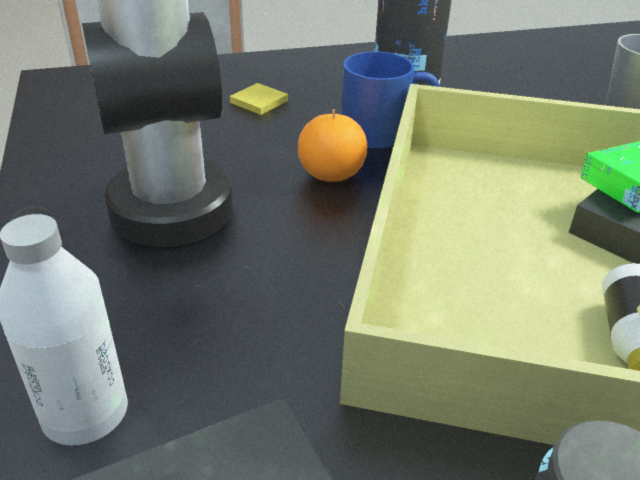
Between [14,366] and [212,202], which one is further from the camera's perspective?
[212,202]

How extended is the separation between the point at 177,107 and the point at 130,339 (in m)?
0.195

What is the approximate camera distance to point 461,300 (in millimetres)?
559

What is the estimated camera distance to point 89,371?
409mm

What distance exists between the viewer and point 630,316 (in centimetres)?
49.0

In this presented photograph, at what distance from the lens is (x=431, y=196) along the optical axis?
68.7 centimetres

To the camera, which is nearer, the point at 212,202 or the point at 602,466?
the point at 602,466

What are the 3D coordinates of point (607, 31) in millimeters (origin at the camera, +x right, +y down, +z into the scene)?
(488, -354, 1108)

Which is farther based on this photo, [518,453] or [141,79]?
[141,79]

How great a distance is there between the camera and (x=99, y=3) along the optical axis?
1.675ft

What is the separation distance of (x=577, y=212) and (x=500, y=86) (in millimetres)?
352

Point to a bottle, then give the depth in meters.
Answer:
(59, 334), 0.380 meters

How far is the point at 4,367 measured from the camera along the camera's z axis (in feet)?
1.616

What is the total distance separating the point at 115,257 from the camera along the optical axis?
599 mm

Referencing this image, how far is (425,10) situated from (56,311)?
56.0cm

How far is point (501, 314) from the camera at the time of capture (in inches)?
21.53

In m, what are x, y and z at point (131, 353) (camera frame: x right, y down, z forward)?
(-0.146, 0.088, 0.507)

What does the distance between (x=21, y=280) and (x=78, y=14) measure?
4.061ft
